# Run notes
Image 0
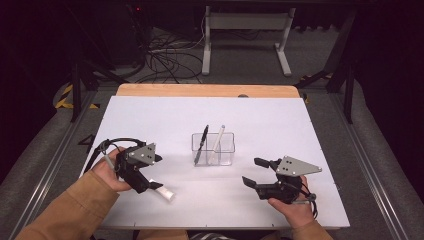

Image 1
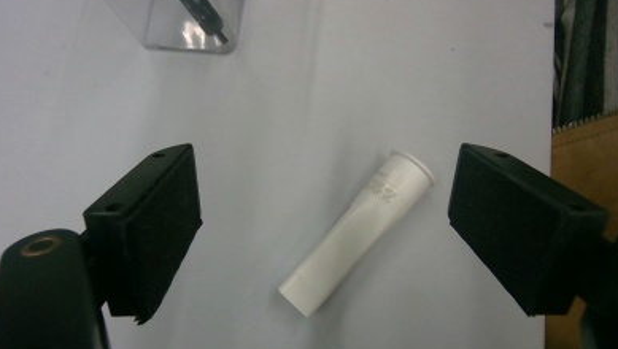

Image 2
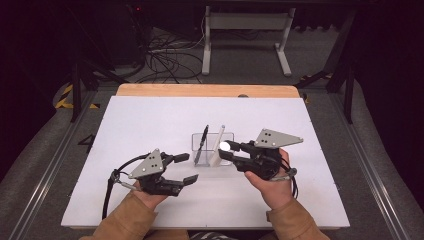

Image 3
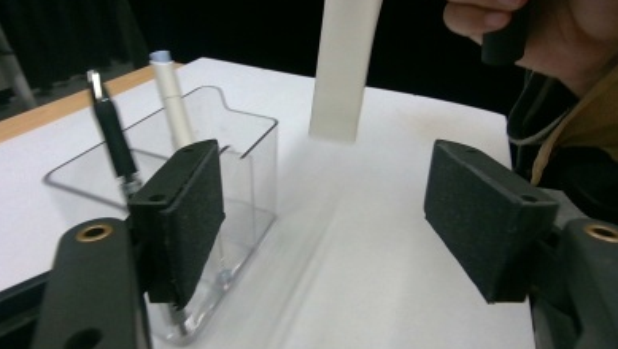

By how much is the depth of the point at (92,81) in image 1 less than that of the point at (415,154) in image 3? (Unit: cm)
17.1
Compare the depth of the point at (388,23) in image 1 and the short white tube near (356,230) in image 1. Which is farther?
point at (388,23) in image 1
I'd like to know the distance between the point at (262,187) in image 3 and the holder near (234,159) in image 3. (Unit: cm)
5.5
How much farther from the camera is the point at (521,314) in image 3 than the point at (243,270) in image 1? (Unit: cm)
4.2
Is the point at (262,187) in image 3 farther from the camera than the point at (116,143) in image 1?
yes
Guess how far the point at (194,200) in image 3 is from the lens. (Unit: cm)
8.3
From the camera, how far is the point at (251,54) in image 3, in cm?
99.2
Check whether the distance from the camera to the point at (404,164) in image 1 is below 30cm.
yes
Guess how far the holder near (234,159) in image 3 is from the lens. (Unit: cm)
18.7
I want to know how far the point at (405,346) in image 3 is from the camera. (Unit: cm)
20.0
